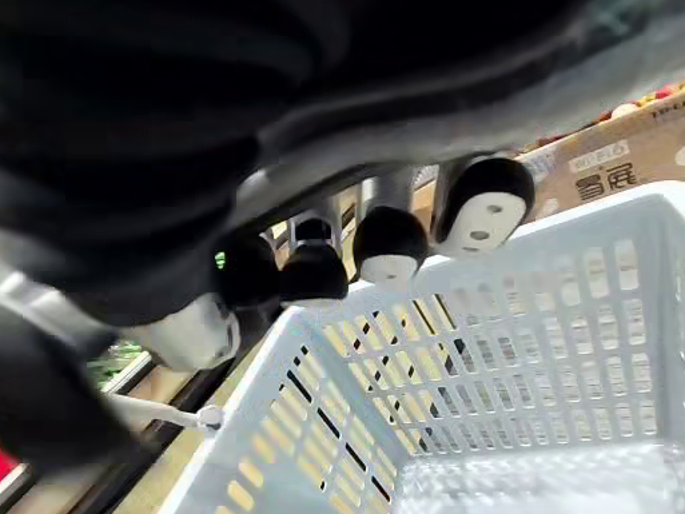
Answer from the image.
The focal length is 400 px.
does the point at column 238, row 433 sit closer to the lens than the point at column 538, row 398 does

yes

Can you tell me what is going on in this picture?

A dark robotic hand with several fingers is held over the rim of a pale, slotted basket, with a printed carton behind it.

How far does the camera sit from the basket wall located at column 496, row 353?

about 29.8cm

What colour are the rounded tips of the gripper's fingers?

Black and white

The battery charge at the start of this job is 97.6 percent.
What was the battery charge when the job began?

The battery charge was 97.6 percent at the start.

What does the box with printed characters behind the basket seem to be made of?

Cardboard

Tell me how far into the scene the point at column 350, row 506 sits, measured from the camera.

about 29.6cm

If I'm looking through this camera, how far away is the point at column 80, row 365?

about 7.6cm

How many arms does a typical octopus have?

Eight arms

